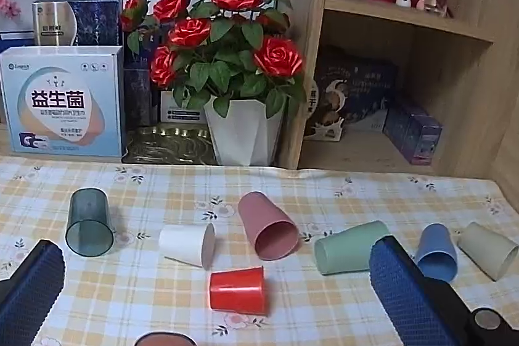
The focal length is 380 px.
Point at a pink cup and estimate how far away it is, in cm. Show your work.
Location: (283, 240)
Edges: (246, 194), (286, 255)
Size in the image = √((286 - 246)² + (255 - 194)²) = 73 px
Physical size ≈ 11.3 cm
Depth = focal length · physical size / size in the image = 380 · 11.3 / 73 = 58.8 cm
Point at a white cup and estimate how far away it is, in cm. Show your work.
Location: (184, 243)
Edges: (187, 224), (187, 263)
Size in the image = 263 - 224 = 39 px
Physical size ≈ 5.3 cm
Depth = focal length · physical size / size in the image = 380 · 5.3 / 39 = 51.6 cm
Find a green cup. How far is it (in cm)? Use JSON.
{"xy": [345, 251], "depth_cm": 48.7}
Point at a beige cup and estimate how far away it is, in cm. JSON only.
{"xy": [492, 251], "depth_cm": 47.2}
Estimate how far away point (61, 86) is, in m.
0.732
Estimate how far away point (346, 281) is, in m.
0.496
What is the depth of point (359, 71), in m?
0.934
